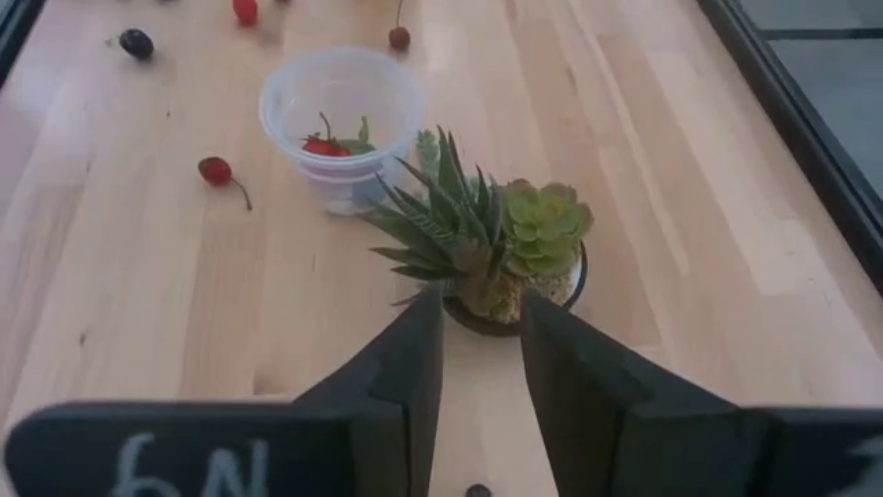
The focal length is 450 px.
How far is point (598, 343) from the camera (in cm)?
7.7
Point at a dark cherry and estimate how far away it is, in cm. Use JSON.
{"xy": [135, 43], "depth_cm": 39.6}
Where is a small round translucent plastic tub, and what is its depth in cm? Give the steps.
Pixel: (348, 82)
Edges: (302, 55), (396, 178)
Size in the image = sqrt((396 - 302)^2 + (178 - 55)^2) = 155 px
True size ≈ 11.1 cm
Depth = focal length * true size / size in the image = 450 * 11.1 / 155 = 32.2 cm
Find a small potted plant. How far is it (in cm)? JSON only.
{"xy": [489, 235], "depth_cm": 24.3}
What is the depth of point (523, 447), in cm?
27.7
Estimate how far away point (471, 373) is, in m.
0.30
